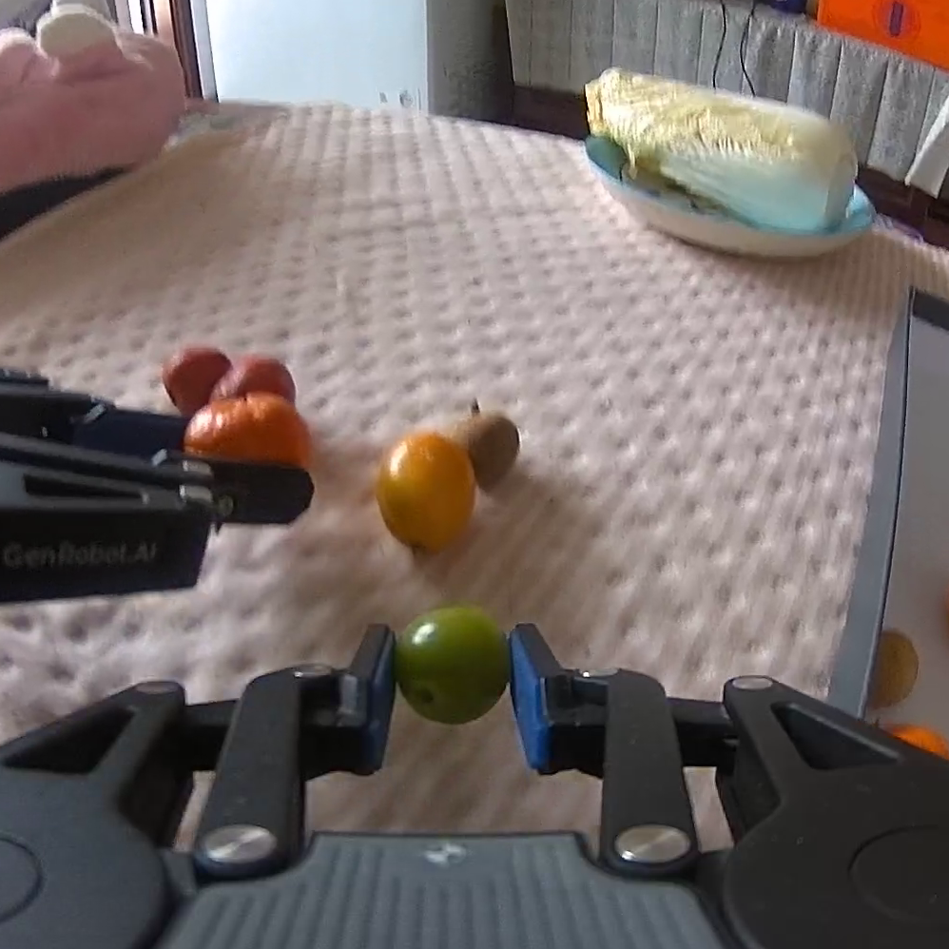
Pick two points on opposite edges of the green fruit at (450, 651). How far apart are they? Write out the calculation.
Real size ≈ 2.5 cm
Edge pixels: (447, 605), (456, 726)
Size in pixels = √((456 − 447)² + (726 − 605)²) = 121 px
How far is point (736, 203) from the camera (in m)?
0.399
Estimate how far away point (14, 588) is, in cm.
10.8
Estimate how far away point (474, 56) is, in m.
1.765
